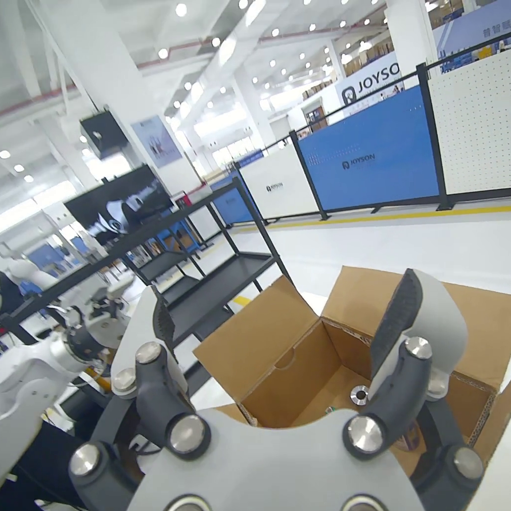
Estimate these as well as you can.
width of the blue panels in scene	1.00 m
